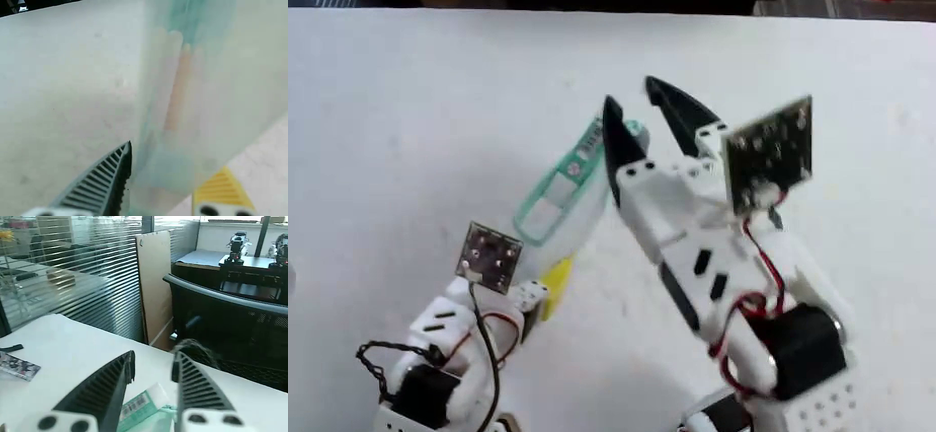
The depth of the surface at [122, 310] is 43.7 inches.
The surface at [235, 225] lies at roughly 55.8 inches from the camera.
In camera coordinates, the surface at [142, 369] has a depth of 19.8 inches.
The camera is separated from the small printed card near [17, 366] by 18.9 inches.
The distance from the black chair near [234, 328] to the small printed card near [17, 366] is 21.4 inches.
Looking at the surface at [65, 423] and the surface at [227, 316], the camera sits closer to the surface at [65, 423].
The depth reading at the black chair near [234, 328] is 20.9 inches.
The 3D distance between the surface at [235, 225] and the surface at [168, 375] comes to 53.2 inches.
